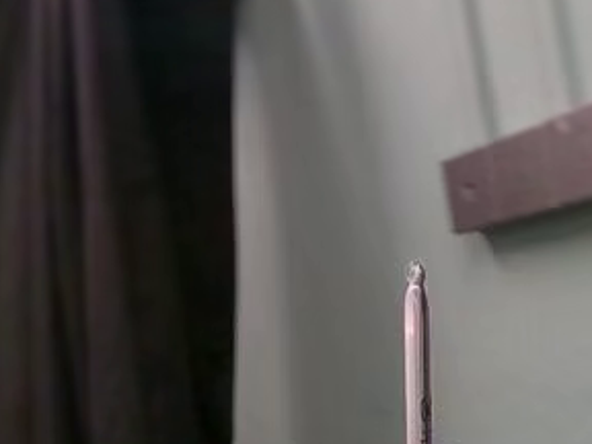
**which of the surface at 290,190 and the surface at 521,247 does the camera see from farther away**
The surface at 290,190.

**Need depth of the surface at 171,122 from the camera.**
Around 1.33 metres.

**Which one's nearer, the surface at 290,331 or the surface at 418,223?**
The surface at 418,223.

**How far into the scene is the surface at 257,362, counting from the camera?**
Around 1.50 metres.

**From where this photo was taken, how far away is the surface at 179,216?**
Around 1.31 metres.

**how far is it the surface at 521,247 to the surface at 418,223**
Around 0.19 metres.

**How far do you reckon the surface at 171,122 is from the surface at 257,362?**
Around 0.47 metres.

